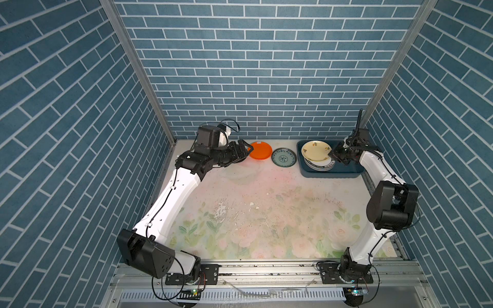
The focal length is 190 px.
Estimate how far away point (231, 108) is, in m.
1.096
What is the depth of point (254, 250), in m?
0.816
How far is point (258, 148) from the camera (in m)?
1.202
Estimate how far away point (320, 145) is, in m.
1.010
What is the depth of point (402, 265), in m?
0.787
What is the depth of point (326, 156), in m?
0.959
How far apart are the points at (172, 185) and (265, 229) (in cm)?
54.3
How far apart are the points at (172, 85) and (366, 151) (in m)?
0.958
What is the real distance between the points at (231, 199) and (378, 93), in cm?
95.4
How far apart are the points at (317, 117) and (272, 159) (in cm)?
37.2
